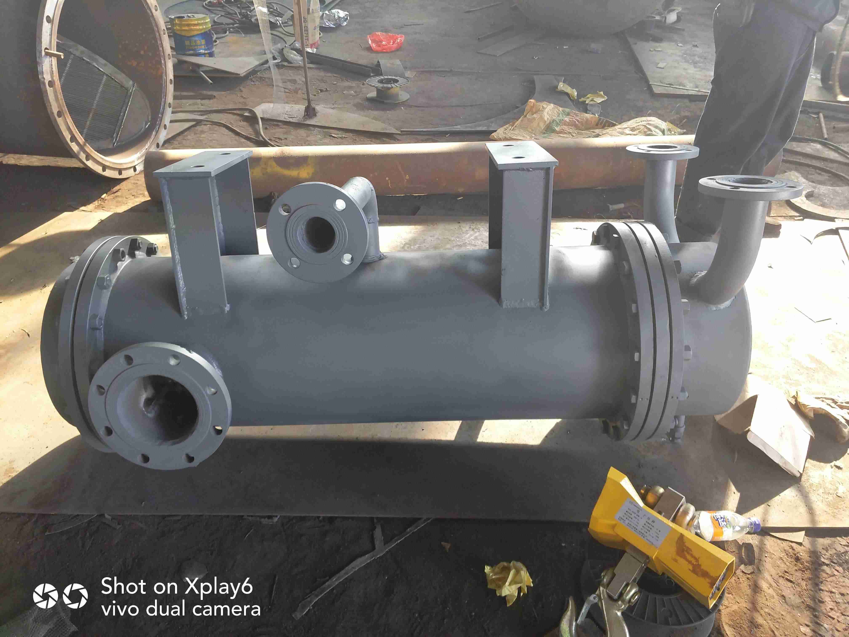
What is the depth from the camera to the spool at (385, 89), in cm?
389.0
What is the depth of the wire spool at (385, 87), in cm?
389.0
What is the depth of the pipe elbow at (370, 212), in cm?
122.9
